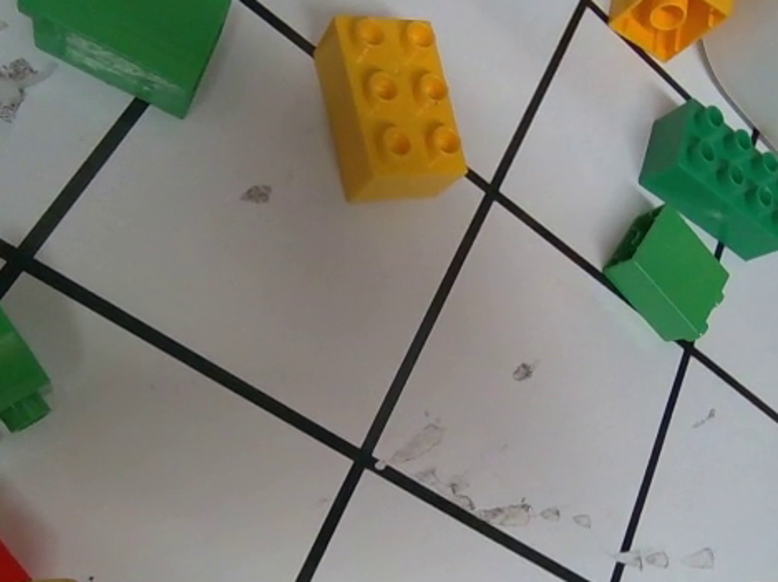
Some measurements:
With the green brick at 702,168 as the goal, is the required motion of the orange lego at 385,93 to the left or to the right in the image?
right
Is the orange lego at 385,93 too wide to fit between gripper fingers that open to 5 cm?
no
